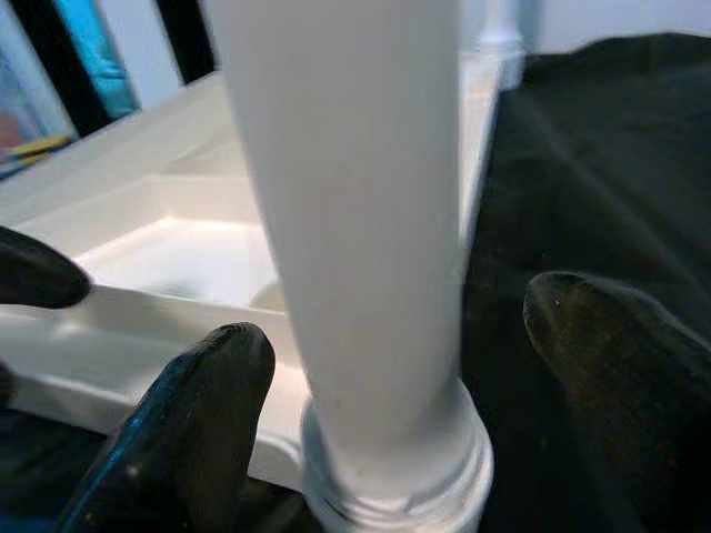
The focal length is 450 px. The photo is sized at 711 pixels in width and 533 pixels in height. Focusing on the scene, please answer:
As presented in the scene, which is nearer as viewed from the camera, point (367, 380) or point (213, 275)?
point (367, 380)

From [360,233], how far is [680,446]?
5.3 cm

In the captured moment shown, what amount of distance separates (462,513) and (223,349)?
0.219ft

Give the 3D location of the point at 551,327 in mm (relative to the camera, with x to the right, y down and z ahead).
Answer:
(40, 14, 93)

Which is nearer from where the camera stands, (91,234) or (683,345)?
(683,345)

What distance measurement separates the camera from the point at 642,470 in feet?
0.219

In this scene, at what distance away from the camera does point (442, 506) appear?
0.100m

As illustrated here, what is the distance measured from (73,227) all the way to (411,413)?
0.782 ft

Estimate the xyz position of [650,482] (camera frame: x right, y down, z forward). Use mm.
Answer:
(43, 32, 65)

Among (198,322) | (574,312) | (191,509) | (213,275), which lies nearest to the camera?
(191,509)

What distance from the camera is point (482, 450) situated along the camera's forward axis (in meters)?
0.116

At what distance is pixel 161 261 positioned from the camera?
0.821 feet

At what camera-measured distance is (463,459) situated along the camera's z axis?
107 mm

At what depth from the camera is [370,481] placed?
0.334 feet

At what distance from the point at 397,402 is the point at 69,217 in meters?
0.239

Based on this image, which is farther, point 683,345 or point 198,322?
point 198,322

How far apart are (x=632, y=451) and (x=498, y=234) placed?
0.751 feet

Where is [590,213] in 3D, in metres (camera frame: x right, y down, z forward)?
(0.167, -0.034, 0.319)

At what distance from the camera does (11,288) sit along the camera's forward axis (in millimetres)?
148

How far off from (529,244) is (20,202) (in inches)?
11.65

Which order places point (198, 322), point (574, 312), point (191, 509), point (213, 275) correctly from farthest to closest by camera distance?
1. point (213, 275)
2. point (198, 322)
3. point (574, 312)
4. point (191, 509)

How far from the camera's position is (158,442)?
60 millimetres

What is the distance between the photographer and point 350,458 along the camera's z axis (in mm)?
103
